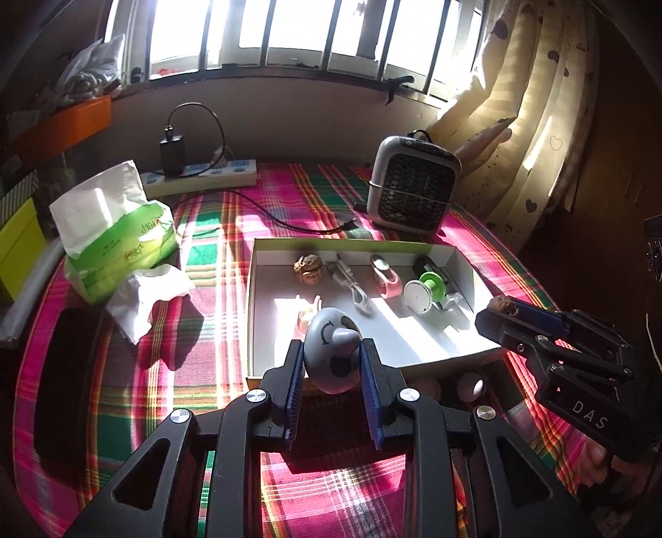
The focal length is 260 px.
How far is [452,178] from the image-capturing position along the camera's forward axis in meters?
0.286

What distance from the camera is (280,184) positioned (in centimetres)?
41.6

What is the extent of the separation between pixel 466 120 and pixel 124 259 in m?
0.745

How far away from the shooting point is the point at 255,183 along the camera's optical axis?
39.9cm

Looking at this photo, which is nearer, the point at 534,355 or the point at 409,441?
the point at 409,441

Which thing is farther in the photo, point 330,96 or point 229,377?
point 330,96

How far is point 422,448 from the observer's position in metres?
0.054

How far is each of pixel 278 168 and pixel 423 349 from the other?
0.433 metres

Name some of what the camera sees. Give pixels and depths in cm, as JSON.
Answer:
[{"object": "white box", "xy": [463, 265], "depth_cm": 27.4}, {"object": "grey panda-face toy", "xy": [333, 356], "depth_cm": 11.1}]

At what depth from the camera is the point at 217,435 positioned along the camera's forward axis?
6.3 cm

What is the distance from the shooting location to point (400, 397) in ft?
0.251

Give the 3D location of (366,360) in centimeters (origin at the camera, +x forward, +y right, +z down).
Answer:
(10.1, 1.5, 3.2)

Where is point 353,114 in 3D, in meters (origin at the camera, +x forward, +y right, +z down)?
(0.505, 0.055, -0.392)

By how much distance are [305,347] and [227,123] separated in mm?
543

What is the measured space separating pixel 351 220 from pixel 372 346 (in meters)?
0.263

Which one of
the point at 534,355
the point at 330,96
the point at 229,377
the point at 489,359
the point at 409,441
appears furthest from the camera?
the point at 330,96

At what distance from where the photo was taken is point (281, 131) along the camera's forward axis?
493mm

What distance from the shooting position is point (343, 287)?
0.835 ft
